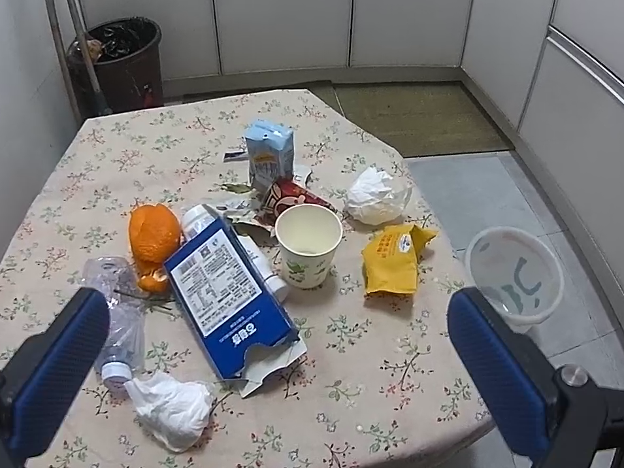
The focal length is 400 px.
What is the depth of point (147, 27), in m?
1.002
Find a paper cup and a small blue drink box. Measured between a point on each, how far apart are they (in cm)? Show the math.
Paper cup: at (308, 244), depth ≈ 42.9 cm
Small blue drink box: at (269, 151), depth ≈ 46.8 cm
Offset across the image ≈ 11.1 cm
Depth offset = 46.8 - 42.9 = 3.9 cm
Total distance = sqrt(offset across the image^2 + depth offset^2) = sqrt(11.1^2 + 3.9^2) = 11.8 cm
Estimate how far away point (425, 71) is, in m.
1.249
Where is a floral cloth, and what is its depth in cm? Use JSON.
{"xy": [359, 395], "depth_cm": 35.2}
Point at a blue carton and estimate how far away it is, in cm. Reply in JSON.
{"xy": [225, 294], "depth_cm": 39.6}
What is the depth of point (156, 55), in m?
0.992
